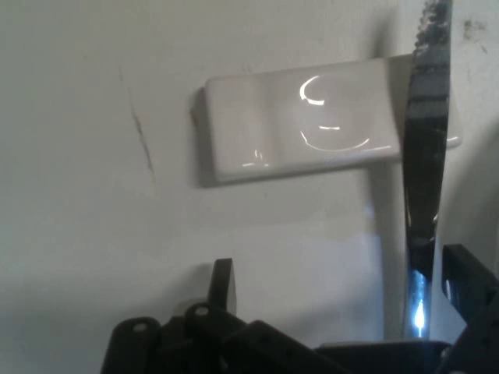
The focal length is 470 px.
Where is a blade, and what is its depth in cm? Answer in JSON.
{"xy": [426, 114], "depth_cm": 19.4}
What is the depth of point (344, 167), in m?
0.214
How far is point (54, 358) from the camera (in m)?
0.204
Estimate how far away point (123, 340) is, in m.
0.114
